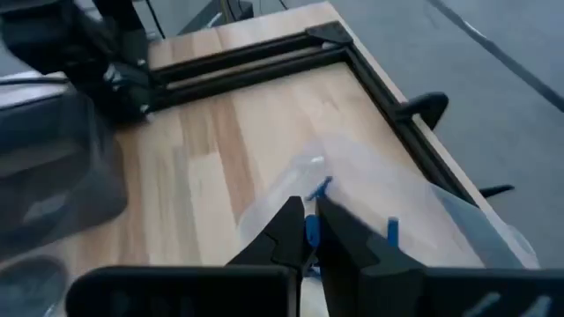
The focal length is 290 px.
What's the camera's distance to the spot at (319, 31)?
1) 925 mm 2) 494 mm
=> 2) 494 mm
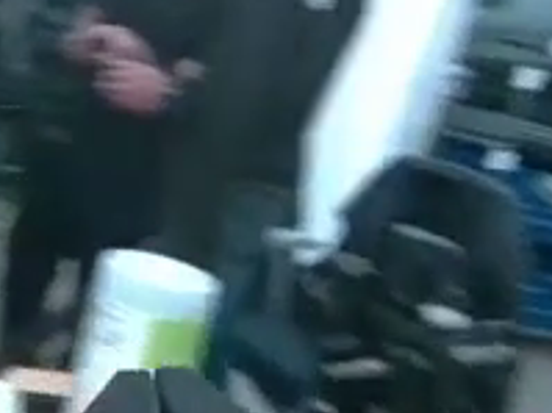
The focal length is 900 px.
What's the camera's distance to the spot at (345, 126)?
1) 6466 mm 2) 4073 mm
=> 2) 4073 mm
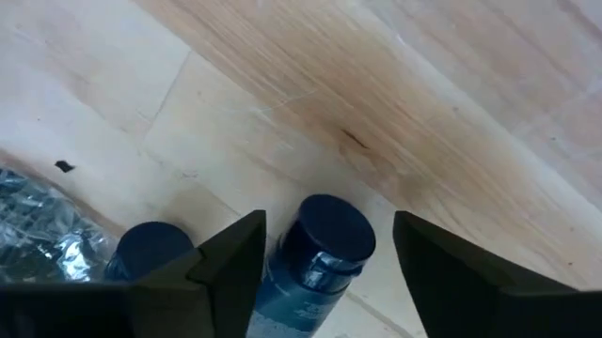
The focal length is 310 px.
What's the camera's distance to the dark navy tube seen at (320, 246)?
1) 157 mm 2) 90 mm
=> 2) 90 mm
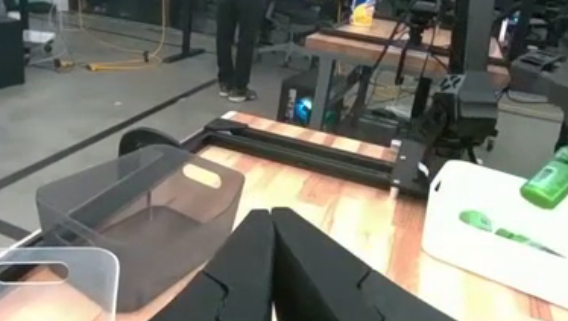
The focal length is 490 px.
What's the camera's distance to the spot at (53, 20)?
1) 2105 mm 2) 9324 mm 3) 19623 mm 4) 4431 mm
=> 4) 4431 mm
